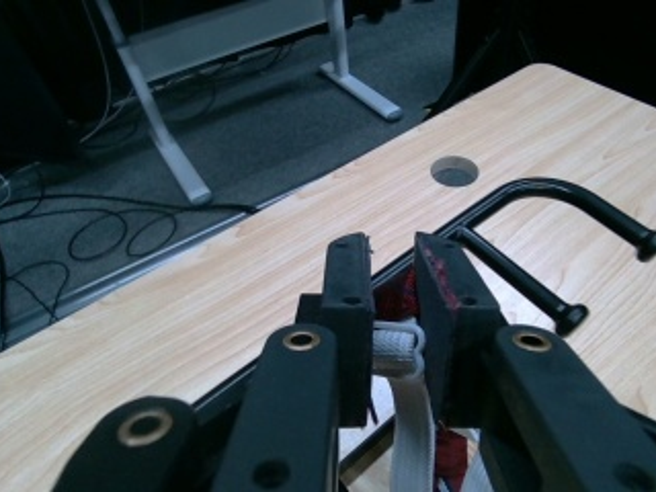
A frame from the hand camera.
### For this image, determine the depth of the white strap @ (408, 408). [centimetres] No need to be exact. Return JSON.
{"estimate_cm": 10}

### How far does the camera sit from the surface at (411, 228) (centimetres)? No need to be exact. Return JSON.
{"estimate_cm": 41}

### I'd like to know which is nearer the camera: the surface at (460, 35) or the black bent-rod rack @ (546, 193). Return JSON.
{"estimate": "black bent-rod rack @ (546, 193)"}

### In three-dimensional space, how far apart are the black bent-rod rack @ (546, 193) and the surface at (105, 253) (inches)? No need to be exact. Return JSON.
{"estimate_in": 54}

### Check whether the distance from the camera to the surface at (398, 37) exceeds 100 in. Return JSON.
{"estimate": false}

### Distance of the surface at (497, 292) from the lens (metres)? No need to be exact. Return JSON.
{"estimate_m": 0.36}

